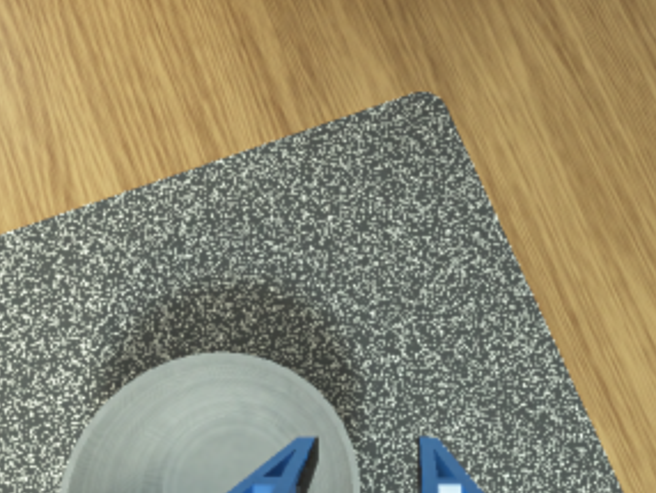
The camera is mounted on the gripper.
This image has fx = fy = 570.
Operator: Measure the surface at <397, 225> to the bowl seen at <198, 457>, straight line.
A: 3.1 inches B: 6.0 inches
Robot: B: 6.0 inches
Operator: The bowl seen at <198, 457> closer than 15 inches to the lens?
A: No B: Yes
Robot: B: Yes
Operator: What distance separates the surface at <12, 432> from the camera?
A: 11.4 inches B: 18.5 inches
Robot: A: 11.4 inches
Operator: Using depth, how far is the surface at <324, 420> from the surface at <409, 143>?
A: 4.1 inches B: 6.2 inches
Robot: B: 6.2 inches
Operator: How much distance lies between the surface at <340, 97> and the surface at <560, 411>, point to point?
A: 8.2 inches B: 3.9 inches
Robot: A: 8.2 inches
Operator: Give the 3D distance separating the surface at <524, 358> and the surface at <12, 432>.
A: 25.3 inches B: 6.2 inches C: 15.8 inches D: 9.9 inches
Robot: D: 9.9 inches
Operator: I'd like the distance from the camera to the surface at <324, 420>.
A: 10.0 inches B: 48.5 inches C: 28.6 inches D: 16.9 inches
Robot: A: 10.0 inches
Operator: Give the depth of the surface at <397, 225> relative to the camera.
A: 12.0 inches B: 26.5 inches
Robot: A: 12.0 inches
